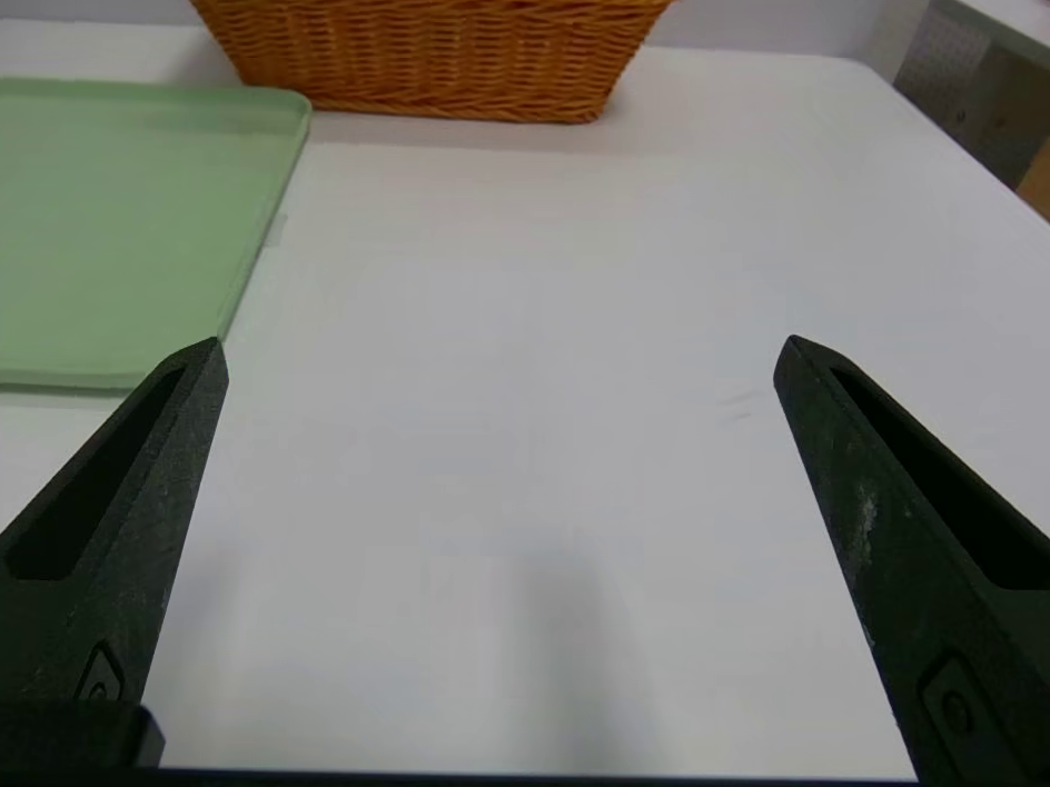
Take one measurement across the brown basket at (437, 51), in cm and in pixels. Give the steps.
Actual size ≈ 23.6 cm
Edge pixels: (227, 54), (634, 54)
Apparent size = 634 - 227 = 407 px
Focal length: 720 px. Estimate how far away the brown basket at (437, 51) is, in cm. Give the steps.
Depth = focal length · actual size / apparent size = 720 · 23.6 / 407 = 41.7 cm
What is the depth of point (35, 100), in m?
0.441
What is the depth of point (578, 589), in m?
0.207
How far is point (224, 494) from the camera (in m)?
0.228
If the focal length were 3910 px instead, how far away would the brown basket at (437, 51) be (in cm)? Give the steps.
Depth = focal length · actual size / apparent size = 3910 · 23.6 / 407 = 226.7 cm
